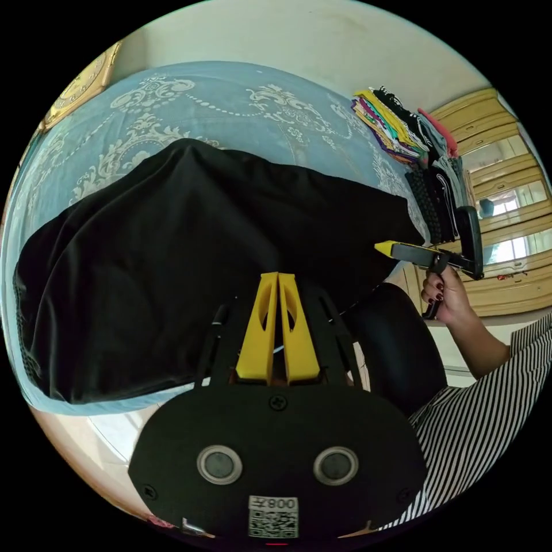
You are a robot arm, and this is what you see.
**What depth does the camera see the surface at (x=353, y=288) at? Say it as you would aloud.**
Two hundred forty-four millimetres.

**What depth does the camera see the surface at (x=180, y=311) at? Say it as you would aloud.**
One hundred fifty-five millimetres.

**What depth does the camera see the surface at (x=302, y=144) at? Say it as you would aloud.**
Two hundred eighty-three millimetres.

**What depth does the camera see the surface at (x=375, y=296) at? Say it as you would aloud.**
Three hundred twelve millimetres.

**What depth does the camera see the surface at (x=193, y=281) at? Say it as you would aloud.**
One hundred sixty-three millimetres.

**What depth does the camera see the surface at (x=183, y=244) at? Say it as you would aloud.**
One hundred sixty-two millimetres.

